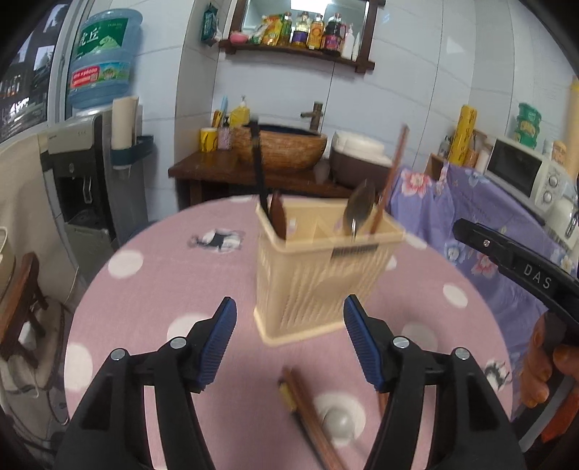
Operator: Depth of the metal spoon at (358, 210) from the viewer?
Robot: Looks like 24 cm.
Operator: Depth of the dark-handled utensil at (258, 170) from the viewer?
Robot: Looks like 19 cm.
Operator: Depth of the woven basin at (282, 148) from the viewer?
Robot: Looks like 71 cm.
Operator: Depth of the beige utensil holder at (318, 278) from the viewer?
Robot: Looks like 20 cm.
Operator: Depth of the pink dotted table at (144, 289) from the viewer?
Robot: Looks like 28 cm.
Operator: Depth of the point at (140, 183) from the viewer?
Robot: Looks like 76 cm.
